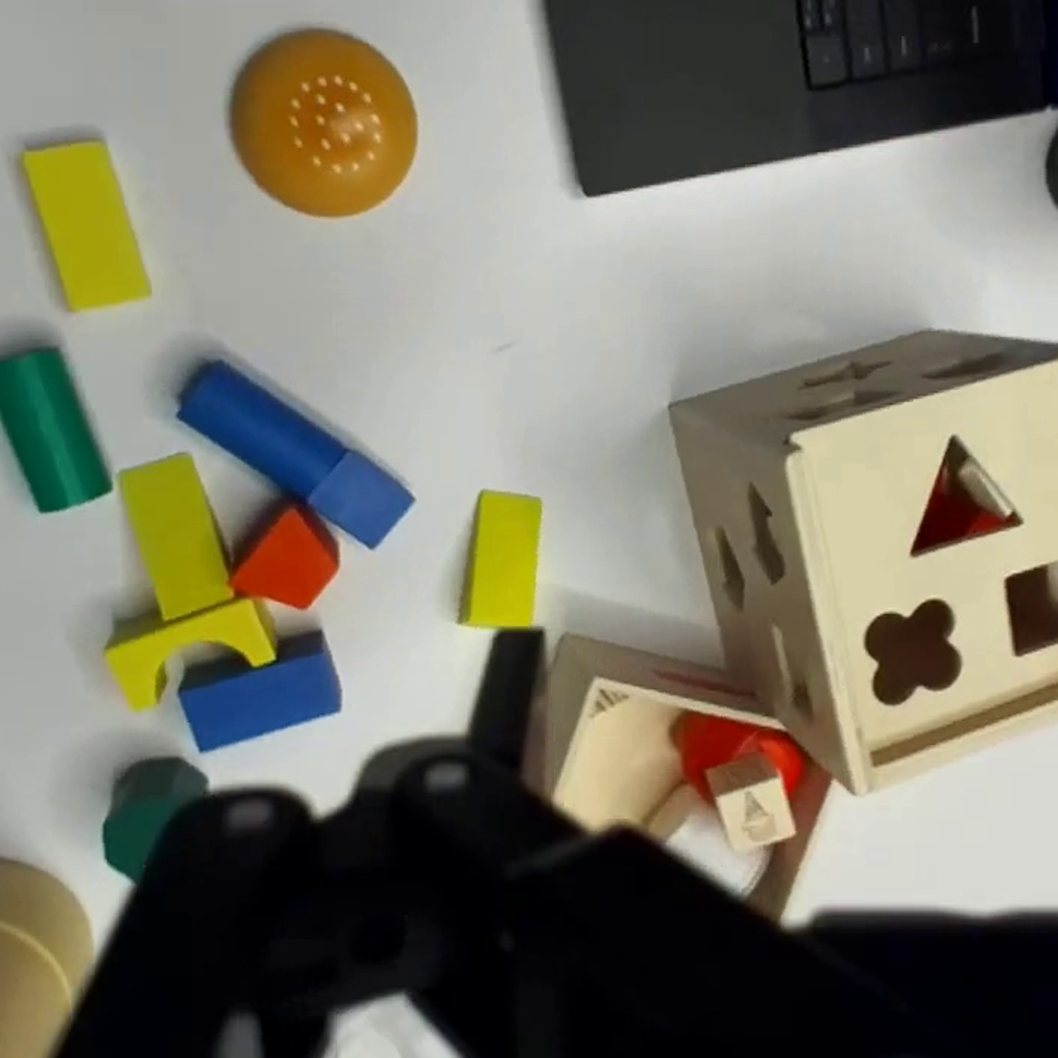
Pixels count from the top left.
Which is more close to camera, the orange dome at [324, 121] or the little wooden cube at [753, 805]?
the orange dome
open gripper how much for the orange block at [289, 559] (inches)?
1.4 in
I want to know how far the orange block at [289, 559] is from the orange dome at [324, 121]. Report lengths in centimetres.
17.3 cm
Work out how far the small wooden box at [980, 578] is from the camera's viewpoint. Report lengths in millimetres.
444 mm
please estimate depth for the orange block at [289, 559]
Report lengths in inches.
17.9 in
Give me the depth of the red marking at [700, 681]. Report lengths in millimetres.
522 mm
